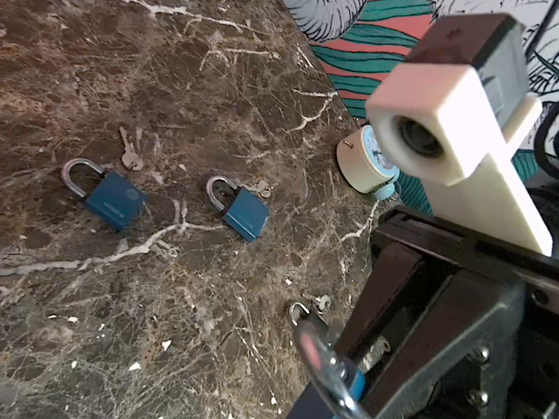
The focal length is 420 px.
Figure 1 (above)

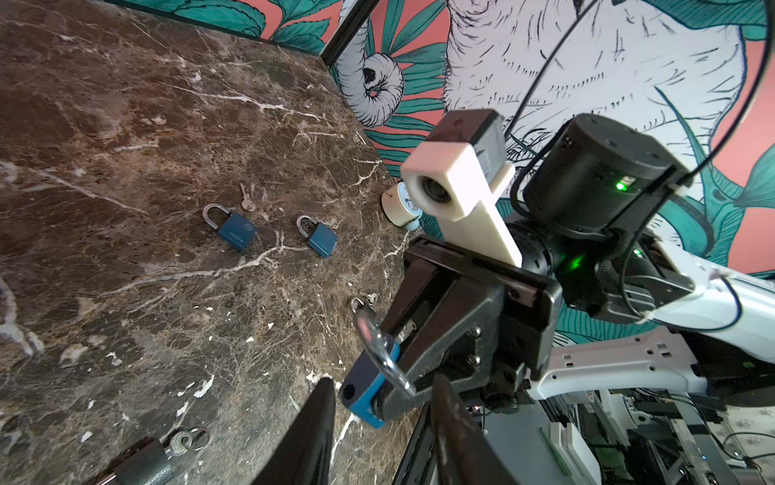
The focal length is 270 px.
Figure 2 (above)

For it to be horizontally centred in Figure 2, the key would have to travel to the right.
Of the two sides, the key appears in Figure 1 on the left.
